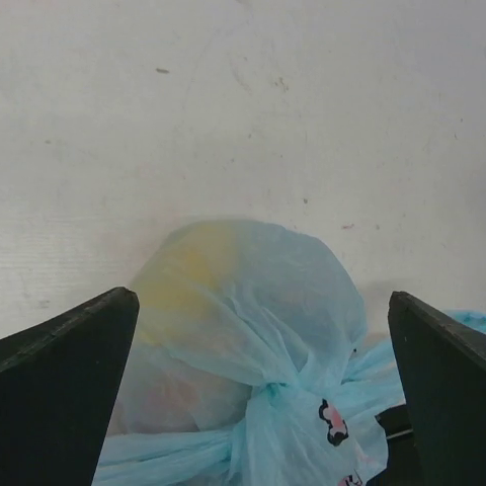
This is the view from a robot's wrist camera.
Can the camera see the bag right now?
yes

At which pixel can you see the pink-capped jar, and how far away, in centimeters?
not in view

